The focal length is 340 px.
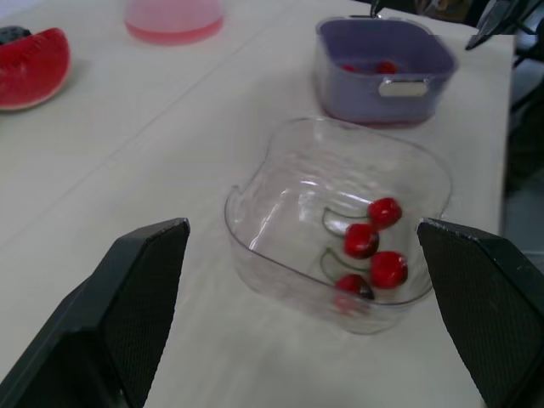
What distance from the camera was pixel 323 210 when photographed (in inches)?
12.56

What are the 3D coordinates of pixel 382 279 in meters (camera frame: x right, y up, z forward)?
(0.083, -0.058, 0.256)

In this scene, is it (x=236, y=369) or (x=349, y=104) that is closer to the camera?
(x=236, y=369)

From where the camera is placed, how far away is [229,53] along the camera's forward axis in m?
0.51

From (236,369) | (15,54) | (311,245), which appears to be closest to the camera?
(236,369)

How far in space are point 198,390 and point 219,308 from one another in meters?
0.06

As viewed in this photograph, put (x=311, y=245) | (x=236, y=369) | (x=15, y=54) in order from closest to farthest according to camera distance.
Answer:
(x=236, y=369), (x=311, y=245), (x=15, y=54)

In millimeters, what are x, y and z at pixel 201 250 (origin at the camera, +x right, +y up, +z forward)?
(-61, -40, 282)

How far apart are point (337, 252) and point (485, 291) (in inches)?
8.71

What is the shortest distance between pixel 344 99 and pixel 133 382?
1.167ft

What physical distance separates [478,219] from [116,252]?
341 mm

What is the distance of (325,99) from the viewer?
395 mm

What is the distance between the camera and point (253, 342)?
9.44 inches

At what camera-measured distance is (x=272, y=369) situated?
22.9 centimetres

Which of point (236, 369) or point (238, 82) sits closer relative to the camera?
point (236, 369)

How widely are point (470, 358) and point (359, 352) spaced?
0.18 metres

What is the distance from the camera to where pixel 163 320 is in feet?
0.26

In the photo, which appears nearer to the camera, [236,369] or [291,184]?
[236,369]

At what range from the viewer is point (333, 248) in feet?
0.96

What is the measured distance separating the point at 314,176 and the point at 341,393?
0.20 metres

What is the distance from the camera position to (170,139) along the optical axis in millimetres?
375

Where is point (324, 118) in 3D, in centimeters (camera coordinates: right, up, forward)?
(6.1, 10.3, 40.5)

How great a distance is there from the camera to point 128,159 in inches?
13.94
